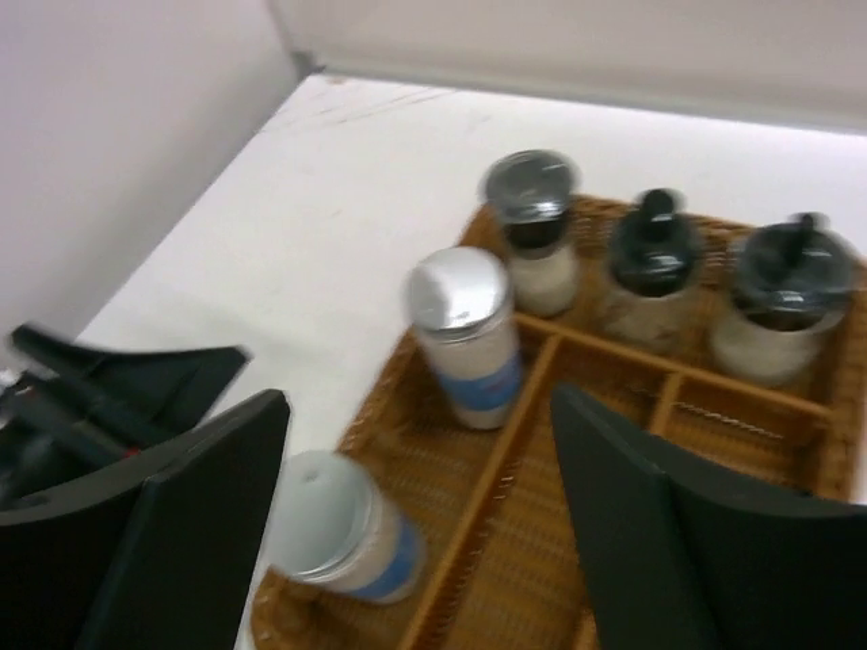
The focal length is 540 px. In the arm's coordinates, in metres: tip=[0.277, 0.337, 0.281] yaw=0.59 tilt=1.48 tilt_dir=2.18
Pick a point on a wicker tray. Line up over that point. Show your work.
Wicker tray: at (501, 588)
Where the gripper would land: (517, 570)
Offset right in the image ~ -0.012 m
Offset up in the image ~ -0.010 m
Image right, in the arm's axes = (cos(yaw), sin(yaw)) = (cos(0.59), sin(0.59)) = (0.831, 0.556)
Image up, in the arm's axes = (-sin(yaw), cos(yaw)) = (-0.556, 0.831)
Move = offset right * image right + offset up * image up = -0.012 * (0.831, 0.556) + (-0.010) * (-0.556, 0.831) = (-0.004, -0.015) m
Goal = tip + move = (0.277, 0.337) + (-0.004, -0.015) = (0.273, 0.322) m
Distance to move = sqrt((-0.004)**2 + (-0.015)**2) = 0.016 m
Already lined up (within 0.02 m)? 0.016 < 0.02, so yes
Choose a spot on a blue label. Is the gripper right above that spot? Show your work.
Blue label: at (482, 393)
Where the gripper would land: (517, 570)
Offset right in the image ~ -0.006 m
Offset up in the image ~ 0.095 m
Image right, in the arm's axes = (cos(yaw), sin(yaw)) = (cos(0.59), sin(0.59)) = (0.831, 0.556)
Image up, in the arm's axes = (-sin(yaw), cos(yaw)) = (-0.556, 0.831)
Move = offset right * image right + offset up * image up = -0.006 * (0.831, 0.556) + 0.095 * (-0.556, 0.831) = (-0.058, 0.076) m
Goal = tip + move = (0.277, 0.337) + (-0.058, 0.076) = (0.219, 0.413) m
Distance to move = sqrt((-0.058)**2 + 0.076**2) = 0.096 m
Lined up (within 0.02 m)? 0.096 >= 0.02, so no
